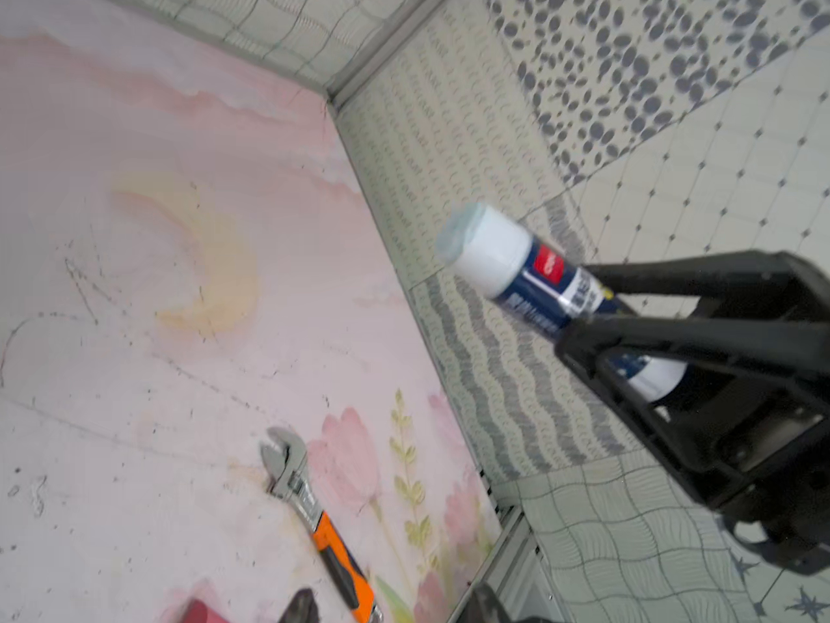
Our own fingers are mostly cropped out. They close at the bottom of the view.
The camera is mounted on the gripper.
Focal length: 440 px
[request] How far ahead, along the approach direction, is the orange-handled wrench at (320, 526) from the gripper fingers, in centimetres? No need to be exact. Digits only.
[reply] 23
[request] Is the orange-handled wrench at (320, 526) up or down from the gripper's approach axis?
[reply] down
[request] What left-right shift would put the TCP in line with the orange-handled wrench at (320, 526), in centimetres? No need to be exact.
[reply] left 7
